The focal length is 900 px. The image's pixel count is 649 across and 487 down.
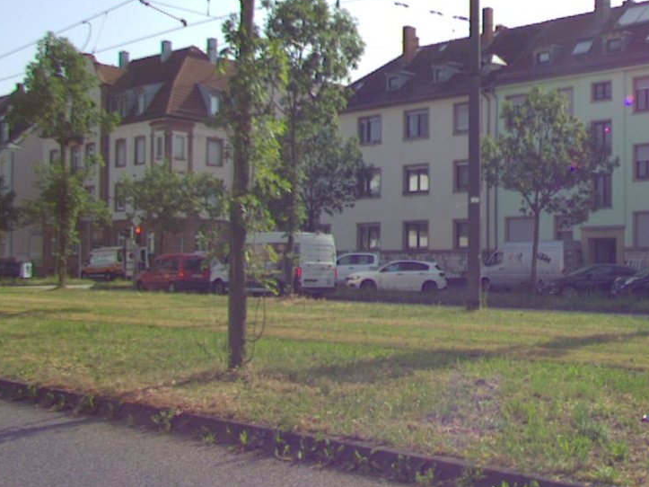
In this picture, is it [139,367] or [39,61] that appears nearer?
[139,367]

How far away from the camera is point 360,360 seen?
1109 centimetres

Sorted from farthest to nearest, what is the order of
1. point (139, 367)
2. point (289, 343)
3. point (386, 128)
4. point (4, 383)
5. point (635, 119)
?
point (386, 128) > point (635, 119) > point (289, 343) > point (139, 367) > point (4, 383)

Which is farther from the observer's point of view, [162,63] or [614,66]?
[162,63]

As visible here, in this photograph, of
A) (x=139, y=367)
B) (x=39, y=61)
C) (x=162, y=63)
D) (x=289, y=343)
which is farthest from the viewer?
(x=162, y=63)

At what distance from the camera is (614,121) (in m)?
40.9

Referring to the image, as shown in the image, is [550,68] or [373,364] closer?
[373,364]

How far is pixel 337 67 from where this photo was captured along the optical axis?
2693 cm

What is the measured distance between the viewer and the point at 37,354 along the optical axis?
13.0 metres

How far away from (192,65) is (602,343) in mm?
67942

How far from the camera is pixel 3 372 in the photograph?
10.7m

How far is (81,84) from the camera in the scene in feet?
117

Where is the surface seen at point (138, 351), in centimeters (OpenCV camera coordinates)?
(-247, 145, 1312)

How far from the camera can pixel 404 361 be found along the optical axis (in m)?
10.8

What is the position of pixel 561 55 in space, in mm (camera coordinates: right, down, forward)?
(12471, -9674, 45778)

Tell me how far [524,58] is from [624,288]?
22.7m

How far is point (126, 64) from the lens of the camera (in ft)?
277

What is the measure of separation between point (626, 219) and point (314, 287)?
15.9 meters

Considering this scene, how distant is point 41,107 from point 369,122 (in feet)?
76.3

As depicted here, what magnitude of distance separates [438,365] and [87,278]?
6311 cm

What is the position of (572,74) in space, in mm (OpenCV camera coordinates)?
(12263, -8189, 43015)

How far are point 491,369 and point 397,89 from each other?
45093mm

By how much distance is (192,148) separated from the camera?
234 feet
